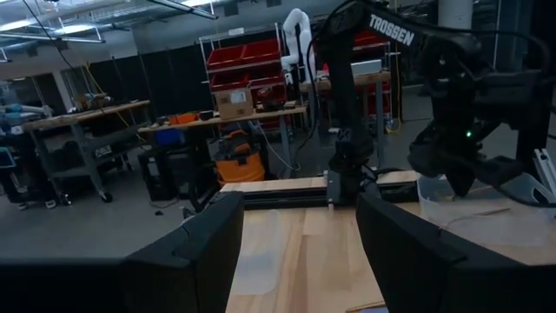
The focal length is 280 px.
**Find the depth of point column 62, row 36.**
464.3 cm

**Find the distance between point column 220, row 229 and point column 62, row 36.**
617.6 cm

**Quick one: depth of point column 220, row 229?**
7.4 cm

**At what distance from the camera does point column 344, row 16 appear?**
53.3 cm

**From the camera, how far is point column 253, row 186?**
85.2 cm

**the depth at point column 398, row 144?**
358.8 cm

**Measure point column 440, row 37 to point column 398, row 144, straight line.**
342.9 cm

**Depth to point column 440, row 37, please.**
40.8 cm

